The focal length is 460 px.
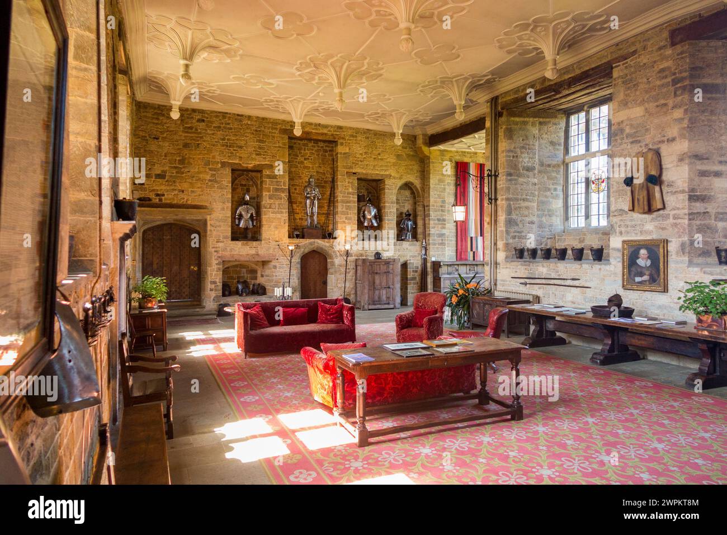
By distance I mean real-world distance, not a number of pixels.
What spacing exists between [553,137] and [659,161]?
11.9 ft

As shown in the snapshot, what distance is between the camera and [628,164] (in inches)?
287

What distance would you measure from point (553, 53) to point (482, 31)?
1.24 metres

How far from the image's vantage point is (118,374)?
4836 mm

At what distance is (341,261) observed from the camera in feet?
43.1

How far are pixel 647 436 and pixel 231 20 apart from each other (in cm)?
786

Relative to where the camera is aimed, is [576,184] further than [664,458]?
Yes

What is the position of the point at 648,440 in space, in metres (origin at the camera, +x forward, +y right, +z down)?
(3.86, 2.41, 1.46)

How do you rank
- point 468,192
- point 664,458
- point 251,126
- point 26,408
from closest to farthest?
1. point 26,408
2. point 664,458
3. point 251,126
4. point 468,192

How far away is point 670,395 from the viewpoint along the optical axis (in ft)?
16.8

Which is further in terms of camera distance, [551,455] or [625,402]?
[625,402]

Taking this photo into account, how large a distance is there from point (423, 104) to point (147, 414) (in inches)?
404

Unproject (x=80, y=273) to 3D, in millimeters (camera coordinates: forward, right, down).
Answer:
(2918, -1803, 36)

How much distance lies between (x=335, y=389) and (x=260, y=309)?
3.49 metres

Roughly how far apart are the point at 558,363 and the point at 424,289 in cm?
756

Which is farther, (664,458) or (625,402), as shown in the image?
(625,402)

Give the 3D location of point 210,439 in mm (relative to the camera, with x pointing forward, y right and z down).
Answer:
(3971, -1328, 1490)

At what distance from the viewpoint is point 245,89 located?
1058cm

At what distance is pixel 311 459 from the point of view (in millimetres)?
3562

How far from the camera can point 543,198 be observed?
10.1 m

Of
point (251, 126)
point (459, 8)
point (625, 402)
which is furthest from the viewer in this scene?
point (251, 126)

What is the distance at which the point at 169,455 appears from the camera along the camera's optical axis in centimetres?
362

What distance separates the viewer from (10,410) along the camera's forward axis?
1.12 meters
